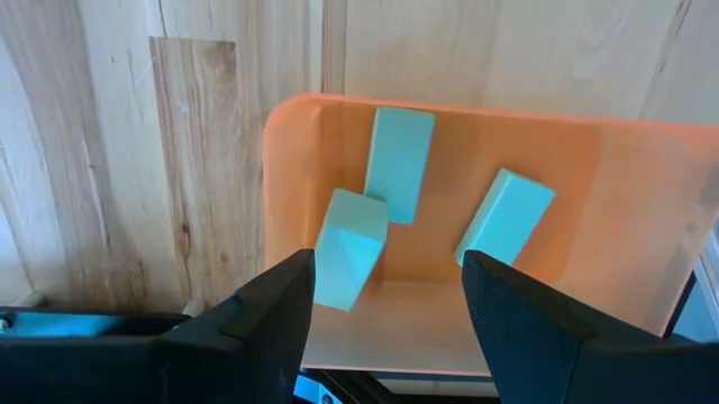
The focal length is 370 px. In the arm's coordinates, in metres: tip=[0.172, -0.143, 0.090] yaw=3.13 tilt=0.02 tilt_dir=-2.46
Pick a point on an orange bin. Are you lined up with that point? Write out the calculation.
Orange bin: at (629, 168)
Where the gripper would land: (379, 185)
Gap right in the image: about 0.149 m
Gap up in the image: about 0.003 m
Image right, in the arm's axes = (cos(yaw), sin(yaw)) = (cos(3.13), sin(3.13)) = (-1.000, 0.012)
Image up, in the arm's axes = (-sin(yaw), cos(yaw)) = (-0.012, -1.000)
Move = gap right * image right + gap up * image up = 0.149 * (-1.000, 0.012) + 0.003 * (-0.012, -1.000) = (-0.149, -0.001) m
New position = tip + move = (0.172, -0.143) + (-0.149, -0.001) = (0.023, -0.144) m
Distance to move = sqrt((-0.149)^2 + (-0.001)^2) = 0.149 m
Lined up (within 0.02 m)? 0.149 >= 0.02, so no
